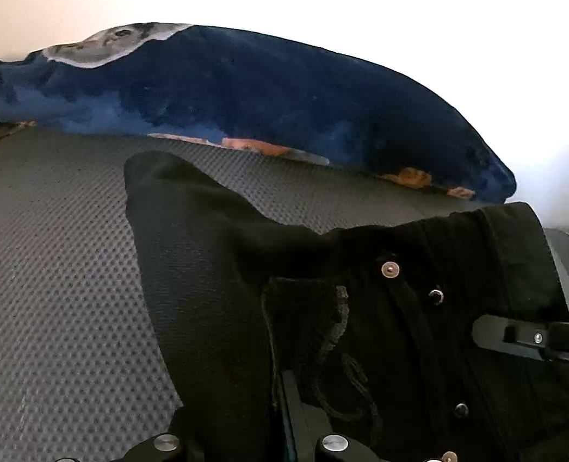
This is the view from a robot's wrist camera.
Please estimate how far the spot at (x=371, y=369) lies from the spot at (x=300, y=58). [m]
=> 0.267
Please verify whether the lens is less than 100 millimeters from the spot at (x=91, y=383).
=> No.
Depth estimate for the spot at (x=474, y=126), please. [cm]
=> 44.5
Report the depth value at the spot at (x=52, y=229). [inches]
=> 7.7
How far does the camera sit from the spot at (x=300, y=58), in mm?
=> 285
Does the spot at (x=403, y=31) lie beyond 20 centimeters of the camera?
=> Yes.
